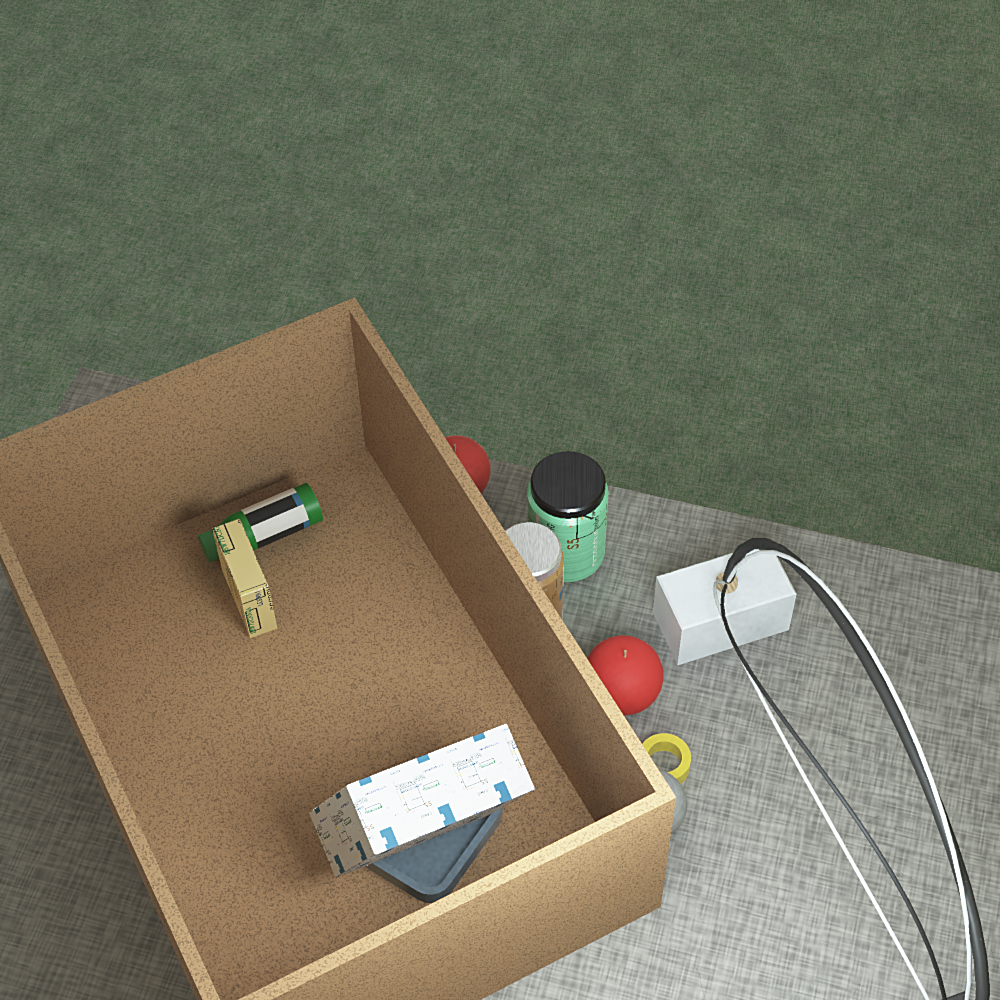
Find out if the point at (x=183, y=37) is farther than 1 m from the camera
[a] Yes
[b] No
[a]
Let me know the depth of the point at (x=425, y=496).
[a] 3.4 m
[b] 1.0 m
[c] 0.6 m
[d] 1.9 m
[d]
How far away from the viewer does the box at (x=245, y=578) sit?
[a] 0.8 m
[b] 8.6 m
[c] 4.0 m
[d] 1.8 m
[d]
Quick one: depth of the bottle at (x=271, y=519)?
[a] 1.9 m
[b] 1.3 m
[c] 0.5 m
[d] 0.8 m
[a]
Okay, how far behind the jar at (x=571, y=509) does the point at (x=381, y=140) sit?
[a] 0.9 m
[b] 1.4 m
[b]
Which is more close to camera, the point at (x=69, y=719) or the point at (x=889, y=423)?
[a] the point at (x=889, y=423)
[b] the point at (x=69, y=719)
[b]
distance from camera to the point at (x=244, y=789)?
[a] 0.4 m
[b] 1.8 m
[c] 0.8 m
[b]
